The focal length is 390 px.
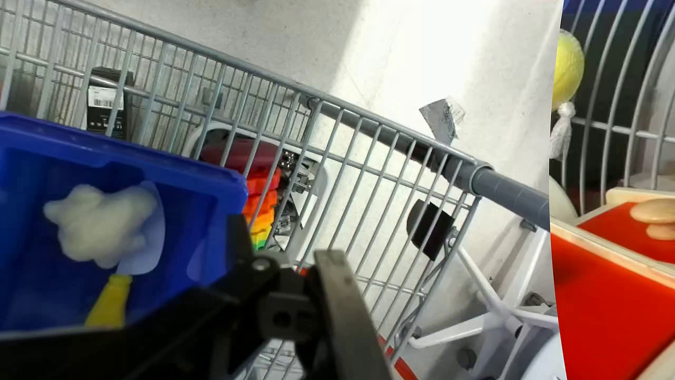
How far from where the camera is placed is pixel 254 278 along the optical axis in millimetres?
111

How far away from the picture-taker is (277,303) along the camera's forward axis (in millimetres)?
102

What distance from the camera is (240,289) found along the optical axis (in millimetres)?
110

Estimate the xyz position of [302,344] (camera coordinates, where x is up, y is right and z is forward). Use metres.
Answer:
(-0.040, -0.009, 0.101)

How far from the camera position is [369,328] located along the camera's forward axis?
8.5 centimetres

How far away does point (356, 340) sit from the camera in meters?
0.08

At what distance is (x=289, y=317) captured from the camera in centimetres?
9.8

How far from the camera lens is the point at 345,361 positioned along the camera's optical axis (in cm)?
7.9

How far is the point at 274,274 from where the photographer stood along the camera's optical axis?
0.11 metres

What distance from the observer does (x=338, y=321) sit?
8.6 centimetres

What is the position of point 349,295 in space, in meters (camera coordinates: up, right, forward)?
(-0.026, 0.003, 0.096)
